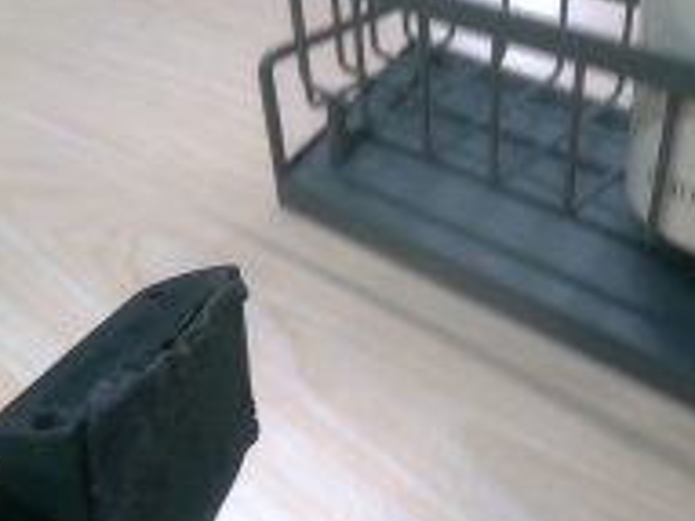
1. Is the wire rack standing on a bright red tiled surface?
No, it's pale wood grain.
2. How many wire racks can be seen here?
There is one wire rack.
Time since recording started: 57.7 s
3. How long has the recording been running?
The recording has been running for 57.7 s.
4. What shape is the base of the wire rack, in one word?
Rectangular
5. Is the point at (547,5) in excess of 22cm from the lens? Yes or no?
Yes
